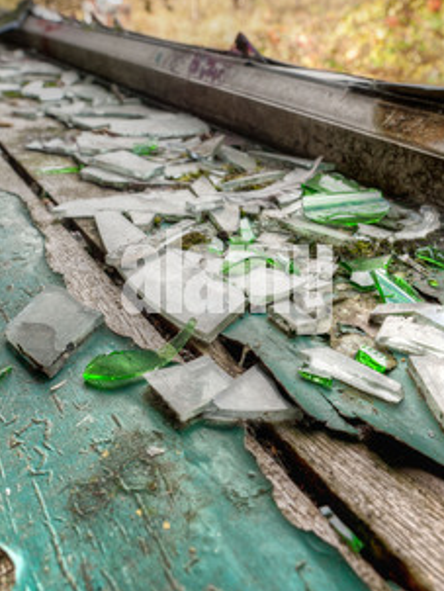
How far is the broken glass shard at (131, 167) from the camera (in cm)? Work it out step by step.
Edge pixels: (97, 154), (160, 174)
Real size ≈ 6.0 cm
Size in pixels = √((160 − 97)² + (174 − 154)²) = 66 px
Focal length ≈ 530 px
Depth = focal length × real size / size in pixels = 530 × 6.0 / 66 = 48.2 cm
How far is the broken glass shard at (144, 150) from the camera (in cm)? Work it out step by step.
Edge pixels: (131, 151), (159, 151)
Real size ≈ 2.8 cm
Size in pixels = 159 − 131 = 28 px
Depth = focal length × real size / size in pixels = 530 × 2.8 / 28 = 53.0 cm
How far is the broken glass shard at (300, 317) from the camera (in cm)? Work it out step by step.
Edge pixels: (268, 313), (332, 326)
Real size ≈ 3.5 cm
Size in pixels = √((332 − 268)² + (326 − 313)²) = 65 px
Depth = focal length × real size / size in pixels = 530 × 3.5 / 65 = 28.5 cm
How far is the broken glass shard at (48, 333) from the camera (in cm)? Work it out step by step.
Edge pixels: (77, 299), (23, 360)
Real size ≈ 4.1 cm
Size in pixels = √((77 − 23)² + (360 − 299)²) = 81 px
Depth = focal length × real size / size in pixels = 530 × 4.1 / 81 = 26.8 cm
